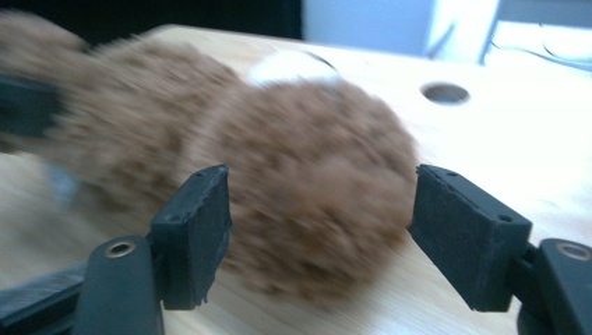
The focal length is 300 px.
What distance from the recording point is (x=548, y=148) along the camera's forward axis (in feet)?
0.842

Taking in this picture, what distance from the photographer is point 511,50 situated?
1708 millimetres

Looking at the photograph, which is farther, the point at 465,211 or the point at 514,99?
the point at 514,99

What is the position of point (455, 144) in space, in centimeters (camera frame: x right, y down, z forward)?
(14.4, -2.0, 27.1)

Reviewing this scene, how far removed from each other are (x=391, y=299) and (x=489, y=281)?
0.394 feet

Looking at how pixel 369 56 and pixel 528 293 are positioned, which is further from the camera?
pixel 369 56

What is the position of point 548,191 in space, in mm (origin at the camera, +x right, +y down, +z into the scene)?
(187, 18, 222)

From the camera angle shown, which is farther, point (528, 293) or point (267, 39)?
point (267, 39)

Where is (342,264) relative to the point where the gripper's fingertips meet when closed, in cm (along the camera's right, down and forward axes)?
(1.3, 3.9, 3.1)

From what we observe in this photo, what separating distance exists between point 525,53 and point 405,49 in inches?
26.82

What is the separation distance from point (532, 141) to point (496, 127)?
3.1 centimetres

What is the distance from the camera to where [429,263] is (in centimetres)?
18.9

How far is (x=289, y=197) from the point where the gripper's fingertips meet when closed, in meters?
0.030

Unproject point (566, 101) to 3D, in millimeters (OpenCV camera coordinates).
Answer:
(275, -67, 306)

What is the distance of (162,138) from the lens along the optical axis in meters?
0.179

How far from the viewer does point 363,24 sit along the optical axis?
5.479 feet

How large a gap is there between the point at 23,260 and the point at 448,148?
1.138 feet

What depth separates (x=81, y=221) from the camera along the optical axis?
0.790 feet

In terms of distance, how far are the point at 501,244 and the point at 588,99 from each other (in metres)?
0.358

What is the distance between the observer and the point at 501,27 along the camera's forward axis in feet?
5.282

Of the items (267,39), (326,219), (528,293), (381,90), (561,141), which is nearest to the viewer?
(528,293)

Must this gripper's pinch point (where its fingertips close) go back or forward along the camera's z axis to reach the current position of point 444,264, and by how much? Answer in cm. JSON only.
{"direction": "back", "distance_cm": 3.0}

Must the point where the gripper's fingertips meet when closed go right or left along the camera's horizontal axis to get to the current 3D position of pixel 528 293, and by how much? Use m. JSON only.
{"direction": "right", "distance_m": 0.038}

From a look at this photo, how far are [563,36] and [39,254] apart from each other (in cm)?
226.5

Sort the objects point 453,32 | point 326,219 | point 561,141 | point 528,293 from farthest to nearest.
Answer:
1. point 453,32
2. point 561,141
3. point 326,219
4. point 528,293

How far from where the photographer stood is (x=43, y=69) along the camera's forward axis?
16.6cm

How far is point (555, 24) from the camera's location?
1.449 meters
